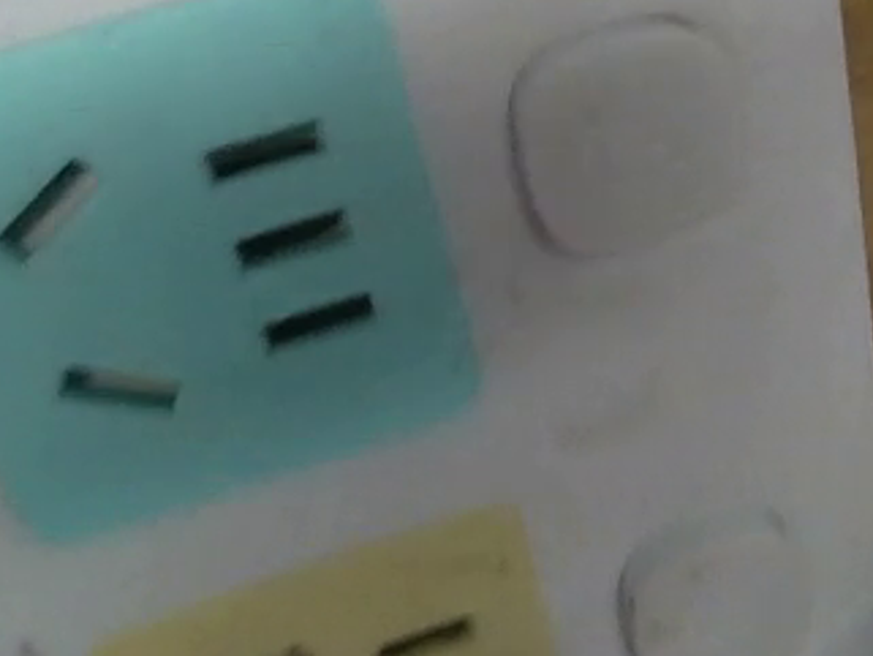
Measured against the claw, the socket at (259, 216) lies left.
